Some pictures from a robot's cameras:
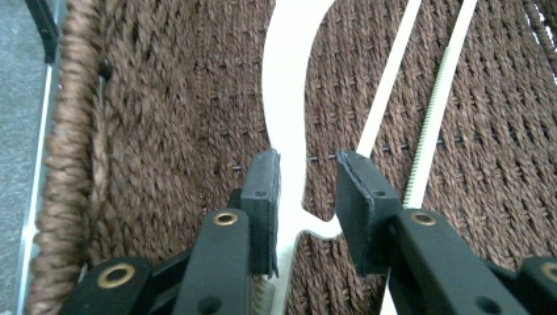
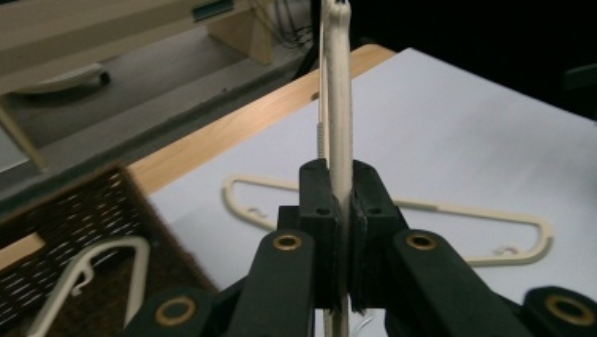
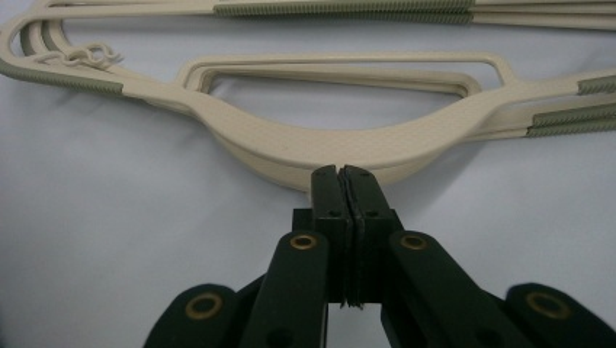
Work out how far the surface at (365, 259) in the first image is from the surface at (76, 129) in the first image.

7.9 cm

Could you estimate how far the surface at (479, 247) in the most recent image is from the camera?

14.2 cm

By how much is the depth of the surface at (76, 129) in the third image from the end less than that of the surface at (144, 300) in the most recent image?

7.9 cm

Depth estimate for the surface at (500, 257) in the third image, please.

13.9 cm

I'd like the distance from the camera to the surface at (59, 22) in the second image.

116.4 cm

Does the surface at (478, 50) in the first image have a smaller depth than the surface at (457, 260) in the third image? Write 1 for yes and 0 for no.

0

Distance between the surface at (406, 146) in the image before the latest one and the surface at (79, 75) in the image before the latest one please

167.0 cm

